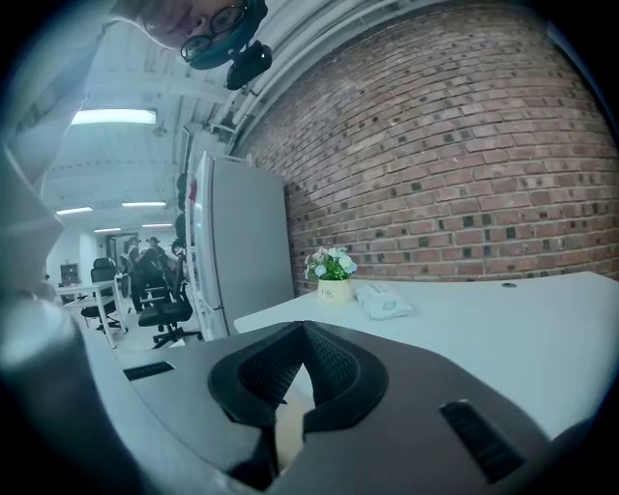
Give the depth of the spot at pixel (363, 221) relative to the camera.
I'd say 68.1 centimetres.
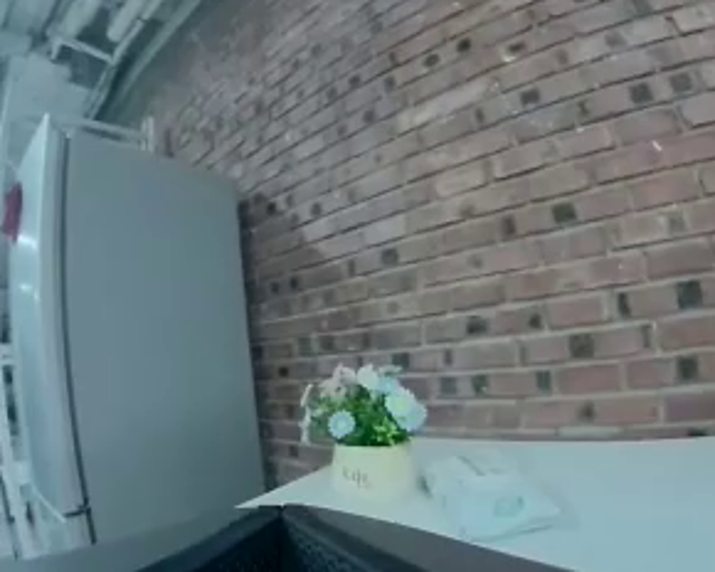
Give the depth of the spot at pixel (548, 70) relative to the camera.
I'd say 64.7 centimetres.
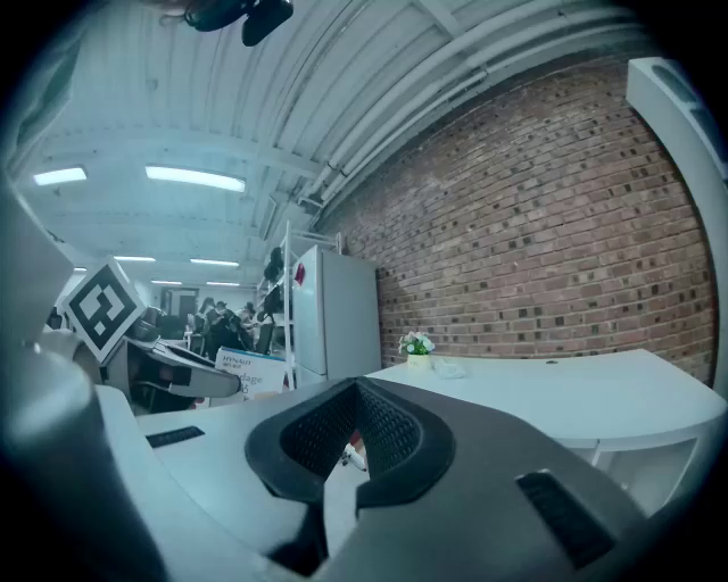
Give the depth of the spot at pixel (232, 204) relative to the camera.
I'd say 207.4 centimetres.
